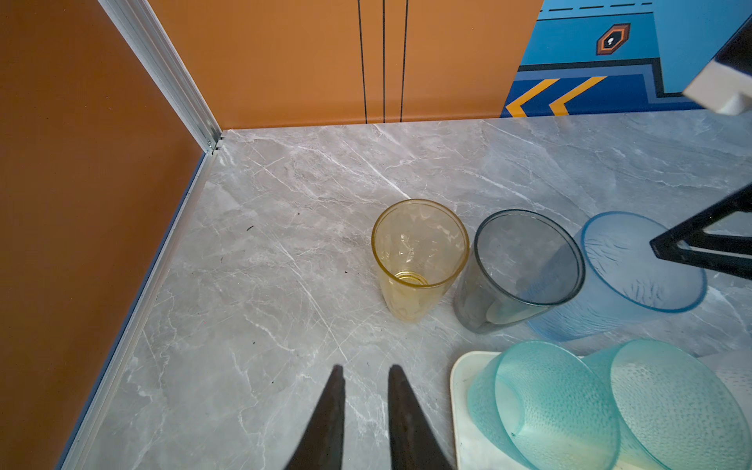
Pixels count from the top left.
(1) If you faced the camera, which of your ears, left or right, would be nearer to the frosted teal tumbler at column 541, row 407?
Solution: Left
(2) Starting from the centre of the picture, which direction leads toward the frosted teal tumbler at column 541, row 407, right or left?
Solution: Right
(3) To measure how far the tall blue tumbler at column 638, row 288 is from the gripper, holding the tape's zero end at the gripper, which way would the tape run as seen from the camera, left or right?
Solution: Right
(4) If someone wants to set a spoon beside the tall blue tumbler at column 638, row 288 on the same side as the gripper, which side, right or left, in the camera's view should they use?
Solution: Left
